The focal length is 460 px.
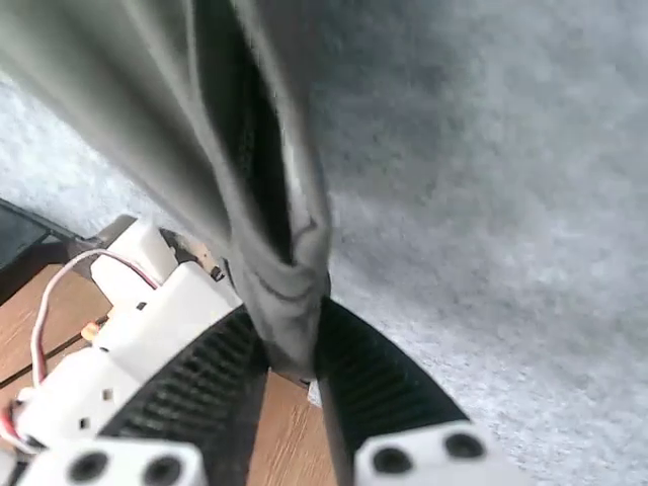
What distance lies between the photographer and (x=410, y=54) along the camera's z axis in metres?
0.121

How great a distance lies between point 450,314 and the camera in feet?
0.595

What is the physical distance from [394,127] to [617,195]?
0.207 feet

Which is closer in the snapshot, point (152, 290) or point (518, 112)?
point (518, 112)

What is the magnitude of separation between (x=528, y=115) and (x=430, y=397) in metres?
0.077

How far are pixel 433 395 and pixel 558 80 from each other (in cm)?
8.0

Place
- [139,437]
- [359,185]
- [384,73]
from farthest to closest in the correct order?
[359,185], [384,73], [139,437]

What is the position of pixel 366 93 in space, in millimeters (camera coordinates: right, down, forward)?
(14, -42, 133)

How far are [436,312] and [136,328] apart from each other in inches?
4.76

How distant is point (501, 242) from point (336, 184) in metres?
0.058

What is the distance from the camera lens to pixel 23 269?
0.866ft

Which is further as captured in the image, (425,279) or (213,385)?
(425,279)

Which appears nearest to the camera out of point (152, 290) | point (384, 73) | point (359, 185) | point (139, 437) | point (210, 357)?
point (139, 437)

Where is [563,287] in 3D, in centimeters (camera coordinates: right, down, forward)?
(8.0, 1.6, 15.2)

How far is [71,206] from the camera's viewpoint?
0.765ft

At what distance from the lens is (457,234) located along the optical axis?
154mm

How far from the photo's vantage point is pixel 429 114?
130 mm

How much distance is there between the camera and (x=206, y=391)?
0.093 m

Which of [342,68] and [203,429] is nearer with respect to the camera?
[203,429]

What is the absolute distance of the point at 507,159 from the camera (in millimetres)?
130

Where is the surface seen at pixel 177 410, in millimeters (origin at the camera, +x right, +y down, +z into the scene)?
(-26, 32, 87)

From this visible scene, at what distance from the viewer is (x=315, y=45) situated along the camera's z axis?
130mm
